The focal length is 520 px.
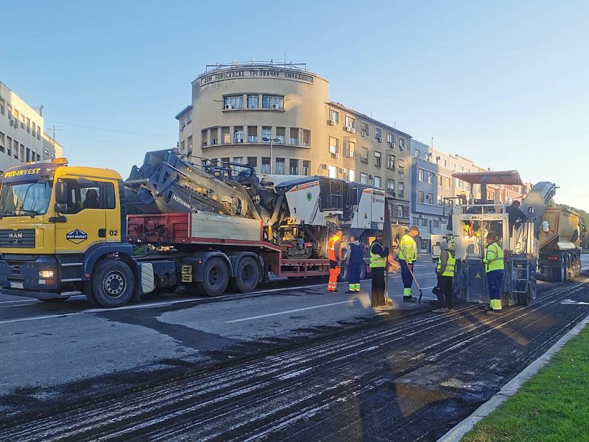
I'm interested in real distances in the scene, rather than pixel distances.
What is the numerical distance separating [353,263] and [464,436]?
10536mm

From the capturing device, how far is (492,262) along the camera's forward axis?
447 inches

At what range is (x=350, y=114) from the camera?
49.5 meters

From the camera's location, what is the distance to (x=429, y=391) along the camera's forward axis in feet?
18.1

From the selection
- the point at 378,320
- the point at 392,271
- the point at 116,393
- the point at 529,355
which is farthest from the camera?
the point at 392,271

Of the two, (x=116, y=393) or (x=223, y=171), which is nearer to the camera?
(x=116, y=393)

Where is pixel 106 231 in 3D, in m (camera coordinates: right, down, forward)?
(-3.88, 0.21, 10.65)

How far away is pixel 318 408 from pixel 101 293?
698 cm

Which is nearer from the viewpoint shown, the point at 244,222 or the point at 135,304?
the point at 135,304

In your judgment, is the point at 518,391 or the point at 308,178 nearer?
the point at 518,391

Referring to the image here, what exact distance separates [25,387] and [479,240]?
417 inches

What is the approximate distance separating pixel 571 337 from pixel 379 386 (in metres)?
4.18

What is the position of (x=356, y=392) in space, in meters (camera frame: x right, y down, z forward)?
(0.64, 1.77, 5.36)

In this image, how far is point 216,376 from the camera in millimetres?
5810

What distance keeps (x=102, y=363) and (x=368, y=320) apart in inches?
201

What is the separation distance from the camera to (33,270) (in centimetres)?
966

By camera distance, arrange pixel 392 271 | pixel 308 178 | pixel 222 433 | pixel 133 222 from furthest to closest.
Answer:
pixel 392 271
pixel 308 178
pixel 133 222
pixel 222 433

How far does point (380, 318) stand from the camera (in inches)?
398

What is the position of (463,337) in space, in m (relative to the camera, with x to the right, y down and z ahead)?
(2.71, 1.87, 8.35)

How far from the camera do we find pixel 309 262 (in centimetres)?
1679

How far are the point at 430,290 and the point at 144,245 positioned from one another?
8329mm

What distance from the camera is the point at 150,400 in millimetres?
4949

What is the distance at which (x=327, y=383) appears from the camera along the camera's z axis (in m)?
5.64
